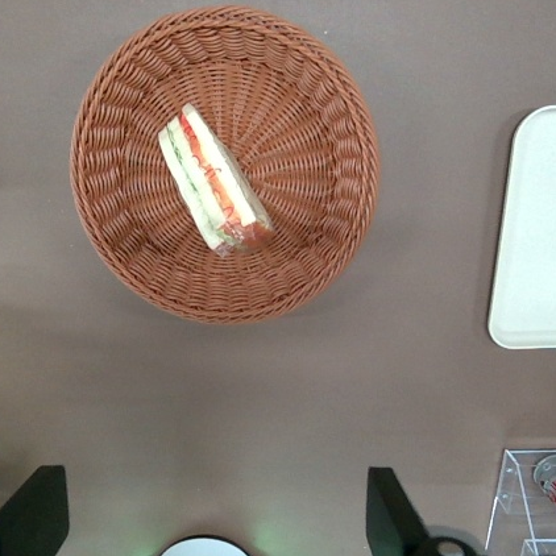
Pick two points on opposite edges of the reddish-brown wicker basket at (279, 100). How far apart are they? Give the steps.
Physical size ≈ 28.7 cm
Edge pixels: (71, 164), (377, 164)
Size in the image = 377 - 71 = 306 px
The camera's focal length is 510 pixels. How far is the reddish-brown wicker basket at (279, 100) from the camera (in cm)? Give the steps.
Depth = focal length × physical size / size in the image = 510 × 28.7 / 306 = 47.8 cm
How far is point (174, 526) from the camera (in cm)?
70.4
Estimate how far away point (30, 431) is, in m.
0.65
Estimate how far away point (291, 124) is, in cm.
50.2
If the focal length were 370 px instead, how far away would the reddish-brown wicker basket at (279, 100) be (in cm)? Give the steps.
Depth = focal length × physical size / size in the image = 370 × 28.7 / 306 = 34.7 cm
